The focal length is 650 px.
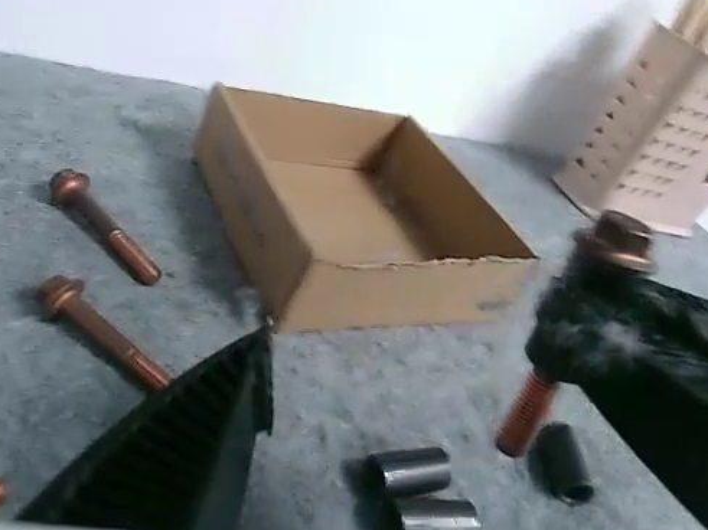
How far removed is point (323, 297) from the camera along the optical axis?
300mm

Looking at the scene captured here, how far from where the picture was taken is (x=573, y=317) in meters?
0.153

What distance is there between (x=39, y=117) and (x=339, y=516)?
10.92 inches

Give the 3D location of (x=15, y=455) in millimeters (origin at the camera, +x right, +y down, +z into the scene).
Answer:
(-112, 63, 211)

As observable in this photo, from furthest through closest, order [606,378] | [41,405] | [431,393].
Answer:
[431,393], [41,405], [606,378]

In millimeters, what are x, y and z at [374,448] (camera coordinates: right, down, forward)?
(8, 77, 277)

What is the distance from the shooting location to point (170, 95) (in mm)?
445

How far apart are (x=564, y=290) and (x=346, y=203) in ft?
0.897

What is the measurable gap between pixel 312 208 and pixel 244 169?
79mm

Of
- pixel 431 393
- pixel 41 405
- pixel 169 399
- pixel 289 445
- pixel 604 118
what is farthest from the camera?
pixel 604 118

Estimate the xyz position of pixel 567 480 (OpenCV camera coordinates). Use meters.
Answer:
(0.092, 0.093, 0.293)

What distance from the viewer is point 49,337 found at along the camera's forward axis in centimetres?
25.1

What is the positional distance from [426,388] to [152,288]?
0.139m

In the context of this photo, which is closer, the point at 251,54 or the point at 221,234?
the point at 221,234

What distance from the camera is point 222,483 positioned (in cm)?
9.6

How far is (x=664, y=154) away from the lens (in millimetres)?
554

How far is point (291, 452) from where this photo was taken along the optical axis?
0.258m

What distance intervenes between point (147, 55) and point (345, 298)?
0.845ft

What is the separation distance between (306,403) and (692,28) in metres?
0.476

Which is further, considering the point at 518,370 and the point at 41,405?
the point at 518,370

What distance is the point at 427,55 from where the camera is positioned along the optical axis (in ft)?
1.770

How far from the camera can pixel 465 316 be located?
1.212 ft
